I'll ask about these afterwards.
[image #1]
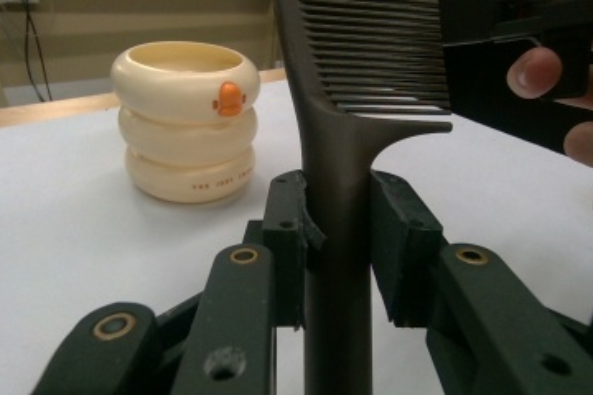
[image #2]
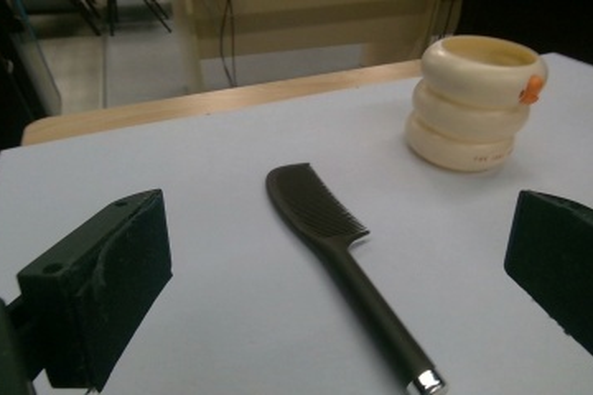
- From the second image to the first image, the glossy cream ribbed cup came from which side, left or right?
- Right.
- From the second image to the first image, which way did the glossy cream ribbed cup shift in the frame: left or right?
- Left.
